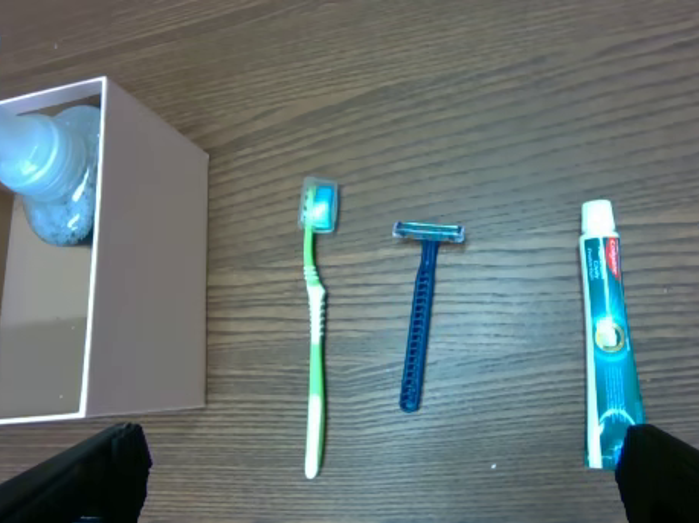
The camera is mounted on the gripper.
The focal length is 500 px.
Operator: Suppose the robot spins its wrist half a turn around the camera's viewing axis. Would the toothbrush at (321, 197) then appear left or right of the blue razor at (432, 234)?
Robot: Right
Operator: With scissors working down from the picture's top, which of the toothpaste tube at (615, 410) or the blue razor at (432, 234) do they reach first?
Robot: The blue razor
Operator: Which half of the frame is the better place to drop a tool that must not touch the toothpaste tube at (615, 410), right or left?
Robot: Left
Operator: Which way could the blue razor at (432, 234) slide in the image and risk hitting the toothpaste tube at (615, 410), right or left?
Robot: Right
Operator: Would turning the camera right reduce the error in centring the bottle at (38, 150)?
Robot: No
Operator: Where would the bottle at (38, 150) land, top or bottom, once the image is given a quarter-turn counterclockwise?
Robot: Bottom
